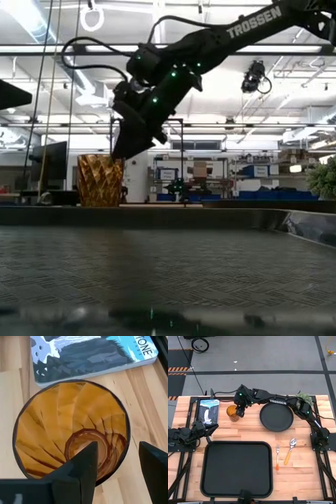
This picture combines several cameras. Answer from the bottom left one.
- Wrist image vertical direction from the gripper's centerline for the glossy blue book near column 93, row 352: Up.
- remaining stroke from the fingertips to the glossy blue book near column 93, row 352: 20.1cm.
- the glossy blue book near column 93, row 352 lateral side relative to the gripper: Left.
